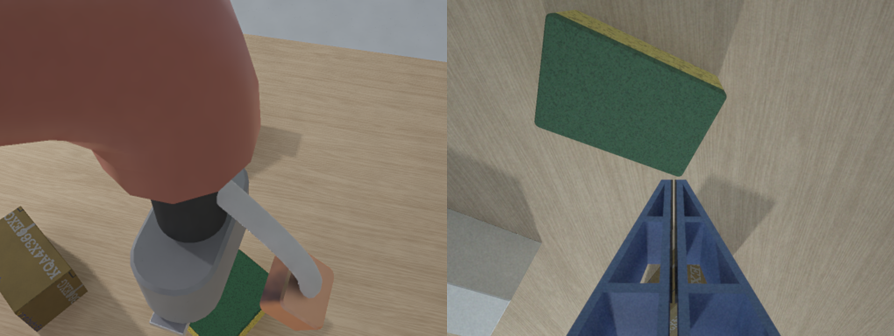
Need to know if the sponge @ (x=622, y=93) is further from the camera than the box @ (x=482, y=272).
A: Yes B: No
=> B: No
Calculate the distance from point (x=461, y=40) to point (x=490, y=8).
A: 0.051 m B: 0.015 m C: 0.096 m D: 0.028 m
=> D: 0.028 m
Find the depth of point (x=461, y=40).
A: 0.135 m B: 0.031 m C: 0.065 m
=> A: 0.135 m
